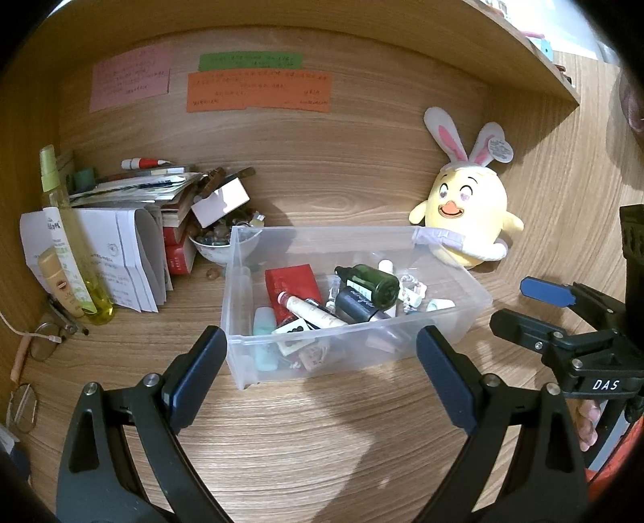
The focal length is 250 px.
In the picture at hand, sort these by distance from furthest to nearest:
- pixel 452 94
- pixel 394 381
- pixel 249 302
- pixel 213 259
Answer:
pixel 452 94
pixel 213 259
pixel 249 302
pixel 394 381

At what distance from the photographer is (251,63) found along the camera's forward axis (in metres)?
0.25

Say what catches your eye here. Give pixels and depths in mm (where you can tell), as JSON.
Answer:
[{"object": "dark green bottle", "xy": [370, 277], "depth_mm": 269}, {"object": "yellow spray bottle", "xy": [68, 241]}, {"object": "clear plastic bin", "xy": [459, 281]}, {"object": "red box", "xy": [290, 281], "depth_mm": 281}, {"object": "small bowl", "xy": [217, 245], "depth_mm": 287}]

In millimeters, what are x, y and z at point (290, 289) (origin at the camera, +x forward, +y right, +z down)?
(274, -35, 32)

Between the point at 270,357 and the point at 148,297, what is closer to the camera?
the point at 270,357

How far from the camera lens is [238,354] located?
16.0cm

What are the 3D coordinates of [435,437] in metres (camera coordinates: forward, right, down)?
(0.161, 0.102, 0.158)

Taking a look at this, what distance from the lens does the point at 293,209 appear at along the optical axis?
1.307 ft

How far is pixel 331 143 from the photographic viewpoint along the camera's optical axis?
352 mm

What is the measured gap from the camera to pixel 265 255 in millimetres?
300

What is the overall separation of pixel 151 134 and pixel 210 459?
40.0 cm

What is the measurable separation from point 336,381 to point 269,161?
30.8 centimetres

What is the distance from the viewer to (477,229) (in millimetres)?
318

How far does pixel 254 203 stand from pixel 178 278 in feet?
0.54

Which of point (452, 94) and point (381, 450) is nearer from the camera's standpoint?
point (381, 450)

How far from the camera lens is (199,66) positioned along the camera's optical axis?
23.2cm

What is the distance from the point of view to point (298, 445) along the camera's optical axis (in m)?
0.16

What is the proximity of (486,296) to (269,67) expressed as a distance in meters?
0.40
